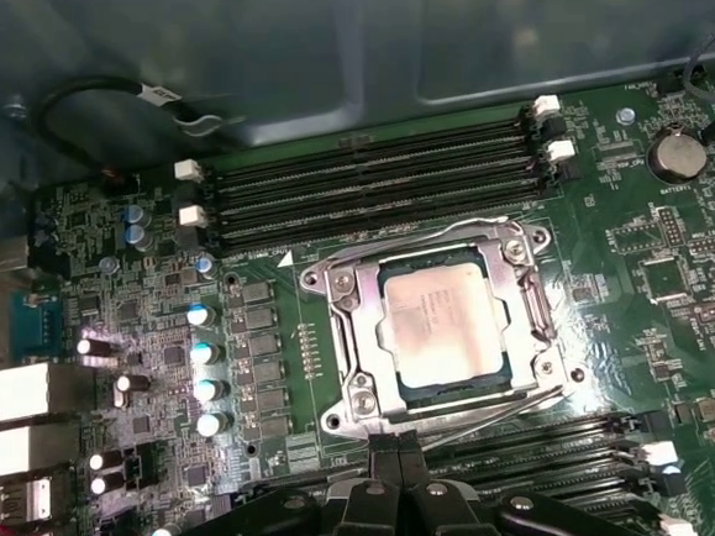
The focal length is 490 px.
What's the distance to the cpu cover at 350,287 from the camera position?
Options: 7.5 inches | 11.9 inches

7.5 inches

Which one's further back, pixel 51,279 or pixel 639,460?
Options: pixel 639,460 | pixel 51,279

pixel 51,279

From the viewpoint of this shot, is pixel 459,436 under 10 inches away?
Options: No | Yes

Yes

